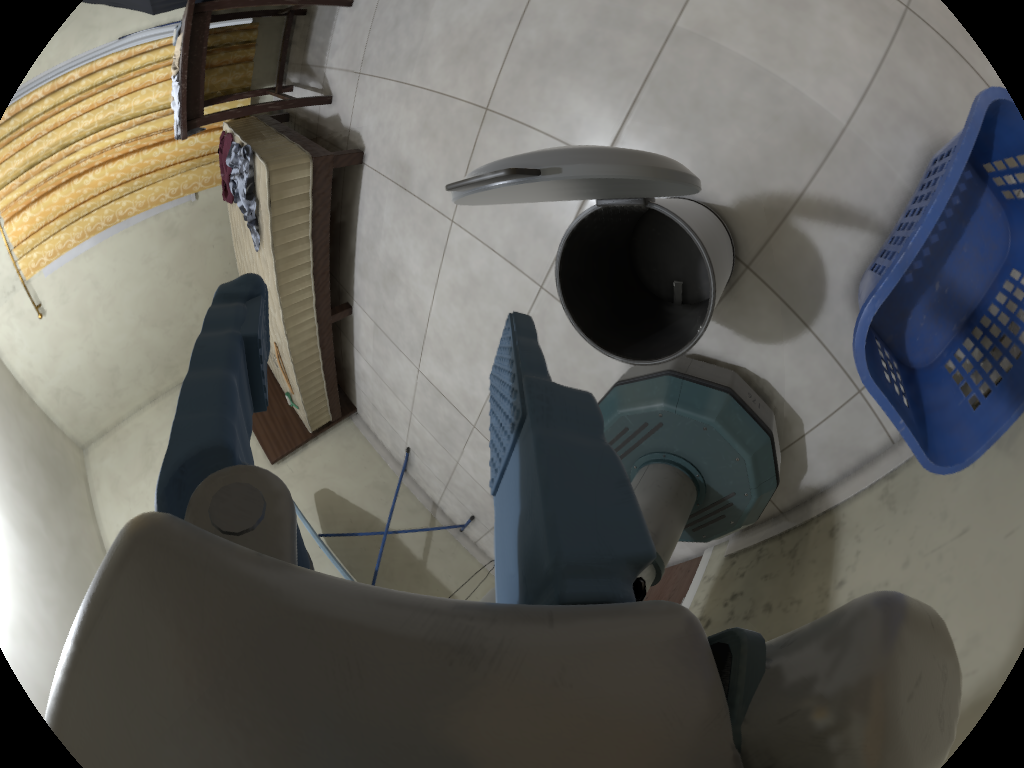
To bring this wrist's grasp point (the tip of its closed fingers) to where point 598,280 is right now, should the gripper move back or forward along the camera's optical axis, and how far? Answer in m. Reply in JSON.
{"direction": "forward", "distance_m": 0.478}

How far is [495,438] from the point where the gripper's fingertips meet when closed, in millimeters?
53

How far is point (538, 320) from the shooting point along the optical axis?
104.1 centimetres

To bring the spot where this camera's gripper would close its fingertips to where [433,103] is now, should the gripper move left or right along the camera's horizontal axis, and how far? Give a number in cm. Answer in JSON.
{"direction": "left", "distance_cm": 25.0}

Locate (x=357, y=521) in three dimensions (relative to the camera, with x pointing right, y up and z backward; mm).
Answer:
(-1104, -983, -2181)

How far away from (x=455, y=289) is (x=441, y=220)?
257mm

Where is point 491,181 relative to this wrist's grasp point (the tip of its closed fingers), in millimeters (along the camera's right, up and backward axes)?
(-8, 125, -71)

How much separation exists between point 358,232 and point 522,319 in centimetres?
168.4

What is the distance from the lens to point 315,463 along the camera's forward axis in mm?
2311

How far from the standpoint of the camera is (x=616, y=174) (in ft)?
0.647

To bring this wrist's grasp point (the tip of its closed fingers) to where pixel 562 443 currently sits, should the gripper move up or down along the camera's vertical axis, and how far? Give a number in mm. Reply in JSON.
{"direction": "down", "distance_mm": 29}

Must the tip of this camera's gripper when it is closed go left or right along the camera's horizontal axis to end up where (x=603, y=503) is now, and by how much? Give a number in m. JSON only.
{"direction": "right", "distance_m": 0.023}

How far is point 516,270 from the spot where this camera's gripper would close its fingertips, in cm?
91.7

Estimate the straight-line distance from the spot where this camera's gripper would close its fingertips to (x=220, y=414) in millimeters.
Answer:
108

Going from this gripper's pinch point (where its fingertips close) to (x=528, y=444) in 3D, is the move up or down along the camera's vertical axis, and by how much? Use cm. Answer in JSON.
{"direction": "down", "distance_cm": 2.9}

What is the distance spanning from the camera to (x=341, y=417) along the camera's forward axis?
2.537 metres

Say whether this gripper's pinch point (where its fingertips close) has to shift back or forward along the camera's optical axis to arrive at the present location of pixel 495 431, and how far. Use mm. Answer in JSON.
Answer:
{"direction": "back", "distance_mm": 37}

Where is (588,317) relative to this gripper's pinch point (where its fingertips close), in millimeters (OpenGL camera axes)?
(136, 96, -429)

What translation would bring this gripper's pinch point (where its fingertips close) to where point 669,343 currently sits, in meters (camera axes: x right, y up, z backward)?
(0.263, 0.050, -0.380)

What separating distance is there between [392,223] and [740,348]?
1.311m
